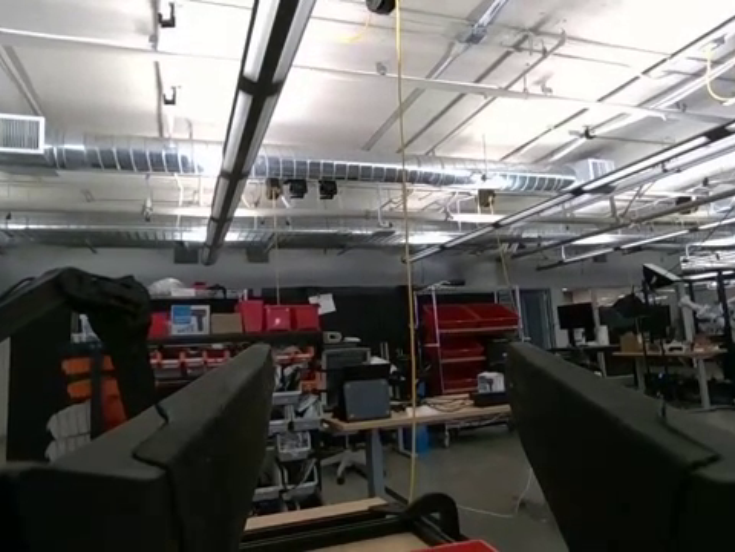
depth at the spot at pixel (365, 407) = 2349 mm.
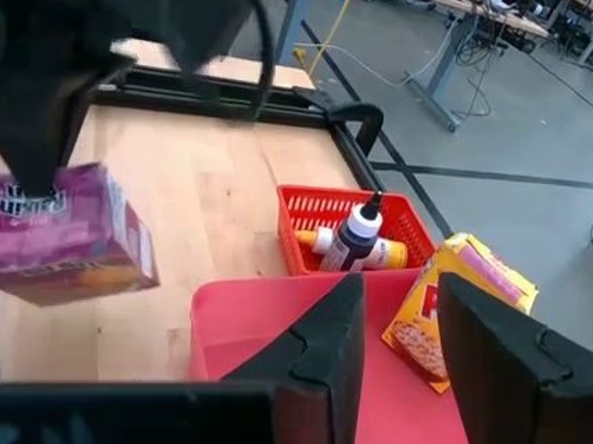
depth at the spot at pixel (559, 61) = 4959 mm.
